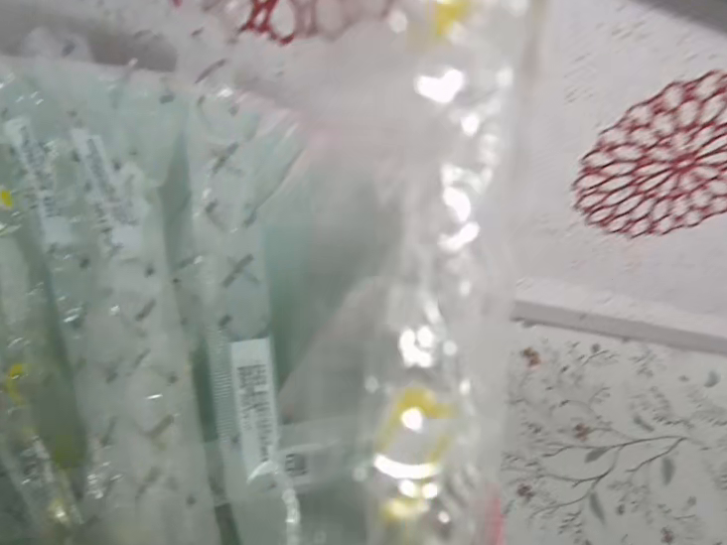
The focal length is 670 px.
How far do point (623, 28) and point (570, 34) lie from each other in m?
0.033

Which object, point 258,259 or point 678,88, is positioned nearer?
point 258,259

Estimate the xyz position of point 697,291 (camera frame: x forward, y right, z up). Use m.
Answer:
(0.672, 0.334, -0.021)

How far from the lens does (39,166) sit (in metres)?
0.203

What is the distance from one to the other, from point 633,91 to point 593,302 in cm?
24.4

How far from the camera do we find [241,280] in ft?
0.754

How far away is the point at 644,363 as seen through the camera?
2.103ft

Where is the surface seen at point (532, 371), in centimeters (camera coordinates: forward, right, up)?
(58.5, 14.9, -8.5)

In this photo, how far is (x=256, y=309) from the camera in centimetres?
22.9

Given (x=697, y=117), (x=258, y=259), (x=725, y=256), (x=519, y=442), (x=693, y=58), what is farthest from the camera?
(x=725, y=256)

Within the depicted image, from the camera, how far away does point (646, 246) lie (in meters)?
0.607

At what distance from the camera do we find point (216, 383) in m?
0.220

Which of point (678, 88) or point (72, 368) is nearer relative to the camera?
point (72, 368)

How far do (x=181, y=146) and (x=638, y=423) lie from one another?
1.682ft

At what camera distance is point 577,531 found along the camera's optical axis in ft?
1.671

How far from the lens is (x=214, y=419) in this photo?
21.9cm

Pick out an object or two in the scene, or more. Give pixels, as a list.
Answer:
- empty packaging sleeve (448,261)
